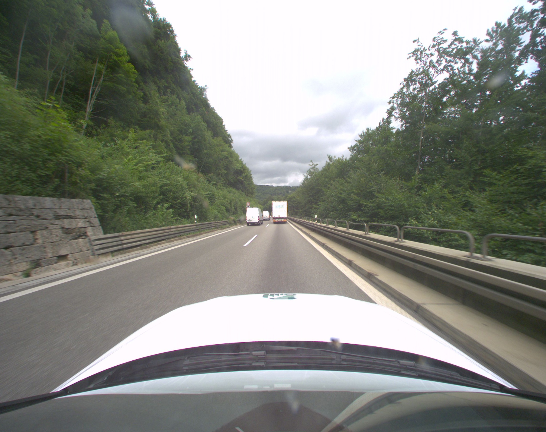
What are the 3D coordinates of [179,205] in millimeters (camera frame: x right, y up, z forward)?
(-7608, 870, 17052)

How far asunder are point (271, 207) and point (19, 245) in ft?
98.3

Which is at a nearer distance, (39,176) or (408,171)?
(39,176)

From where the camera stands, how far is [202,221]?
2046cm

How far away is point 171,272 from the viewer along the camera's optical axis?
228 inches

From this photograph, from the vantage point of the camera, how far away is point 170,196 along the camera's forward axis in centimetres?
1592

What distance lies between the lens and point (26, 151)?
248 inches

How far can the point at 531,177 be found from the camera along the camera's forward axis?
1175 cm

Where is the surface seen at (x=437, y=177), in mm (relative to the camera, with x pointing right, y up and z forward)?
(15362, 3534, 18908)

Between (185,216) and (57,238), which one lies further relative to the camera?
(185,216)

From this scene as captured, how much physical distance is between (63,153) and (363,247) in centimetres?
1060

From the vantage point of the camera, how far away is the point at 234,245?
10966mm

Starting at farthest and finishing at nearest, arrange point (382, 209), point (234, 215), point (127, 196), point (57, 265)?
point (234, 215) → point (382, 209) → point (127, 196) → point (57, 265)

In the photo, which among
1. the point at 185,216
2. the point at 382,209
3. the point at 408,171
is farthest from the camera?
the point at 408,171

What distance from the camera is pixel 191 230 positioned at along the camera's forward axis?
51.6 ft

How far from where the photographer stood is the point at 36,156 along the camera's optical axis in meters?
6.42

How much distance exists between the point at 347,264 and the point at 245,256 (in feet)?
12.0

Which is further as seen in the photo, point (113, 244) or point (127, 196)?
point (127, 196)

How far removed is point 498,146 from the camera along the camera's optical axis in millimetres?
13179

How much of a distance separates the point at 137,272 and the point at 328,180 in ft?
163

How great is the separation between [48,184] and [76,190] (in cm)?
69

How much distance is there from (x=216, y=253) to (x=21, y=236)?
5.32 m

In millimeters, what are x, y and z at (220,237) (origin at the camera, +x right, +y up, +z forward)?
(-3779, -1536, 15229)
